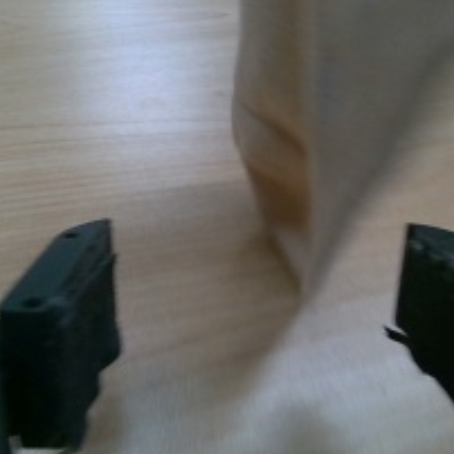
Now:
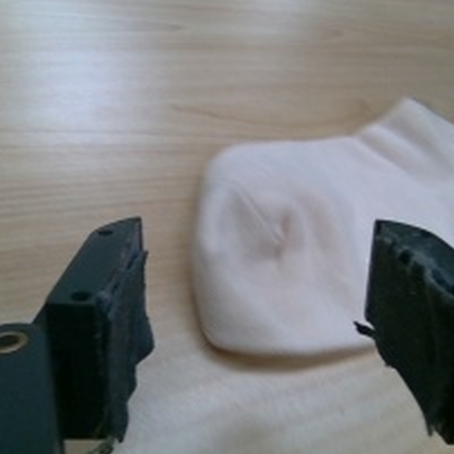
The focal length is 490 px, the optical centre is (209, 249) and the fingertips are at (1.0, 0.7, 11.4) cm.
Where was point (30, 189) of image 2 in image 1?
[80, 178]
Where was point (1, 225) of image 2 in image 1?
[53, 212]
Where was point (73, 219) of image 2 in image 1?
[117, 205]
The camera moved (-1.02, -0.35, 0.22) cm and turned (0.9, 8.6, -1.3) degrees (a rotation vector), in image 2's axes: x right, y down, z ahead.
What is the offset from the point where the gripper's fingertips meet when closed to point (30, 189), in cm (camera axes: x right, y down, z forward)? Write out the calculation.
Same point in image 1: (80, 178)
Lens distortion: small
Corrected for the turn = (80, 178) rotated by (-0.9, -8.6, 1.3) degrees = (0, 178)
Parallax in x = 0 - 30 = -30 px
Pixels from centre = 0 - 209 = -209 px
Depth = (focal length * move right - pixels from centre * move ahead) / parallax = (490 * (-1.02) - (-209) * 0.22) / (-30) = (-499.8 - (-45.98)) / (-30) = -453.82 / (-30) = 15.1 cm
Right of the camera = (x - centre x) * depth / focal length = (30 - 209) * 15.1 / 490 = -5.5 cm
Down from the camera = (y - centre y) * depth / focal length = (189 - 249) * 15.1 / 490 = -1.8 cm
From the fingertips = (right, down, depth) - fingertips = (-5.5, -1.8, 15.1) - (1.0, 0.7, 11.4) = (-6.5, -2.5, 3.7) cm
Between the fingers? no
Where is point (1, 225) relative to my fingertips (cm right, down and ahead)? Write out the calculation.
Same point in image 1: (53, 212)
Lens distortion: small
Corrected for the turn = (53, 212) rotated by (-0.9, -8.6, 1.3) degrees = (-32, 213)
Parallax in x = -32 - 1 = -33 px
Pixels from centre = -32 - 209 = -241 px
Depth = (focal length * move right - pixels from centre * move ahead) / parallax = (490 * (-1.02) - (-241) * 0.22) / (-33) = (-499.8 - (-53.02)) / (-33) = -446.78 / (-33) = 13.5 cm
Right of the camera = (x - centre x) * depth / focal length = (1 - 209) * 13.5 / 490 = -5.7 cm
Down from the camera = (y - centre y) * depth / focal length = (225 - 249) * 13.5 / 490 = -0.7 cm
From the fingertips = (right, down, depth) - fingertips = (-5.7, -0.7, 13.5) - (1.0, 0.7, 11.4) = (-6.7, -1.4, 2.1) cm
Between the fingers? no
